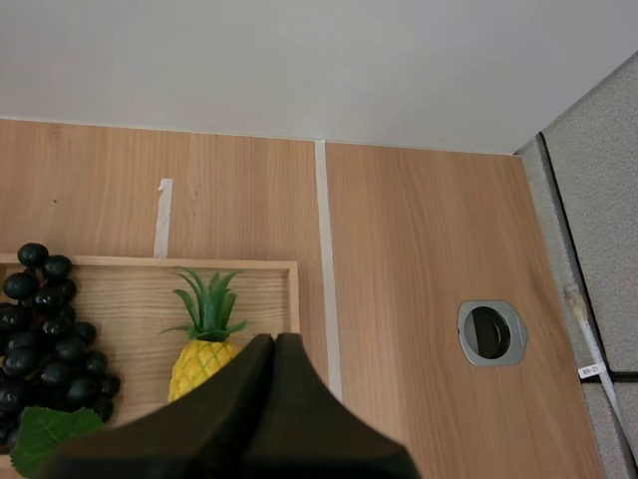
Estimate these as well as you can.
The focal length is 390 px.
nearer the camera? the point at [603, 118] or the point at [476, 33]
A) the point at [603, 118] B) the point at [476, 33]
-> B
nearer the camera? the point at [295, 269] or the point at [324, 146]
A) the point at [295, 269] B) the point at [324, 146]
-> A
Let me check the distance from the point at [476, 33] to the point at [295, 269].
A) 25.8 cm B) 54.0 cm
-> A
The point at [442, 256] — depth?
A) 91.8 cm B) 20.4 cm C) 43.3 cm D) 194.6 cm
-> C
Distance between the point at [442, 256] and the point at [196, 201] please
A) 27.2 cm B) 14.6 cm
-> A
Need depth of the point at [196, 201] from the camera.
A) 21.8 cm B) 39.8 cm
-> B
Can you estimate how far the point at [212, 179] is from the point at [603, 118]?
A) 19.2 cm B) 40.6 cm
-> B
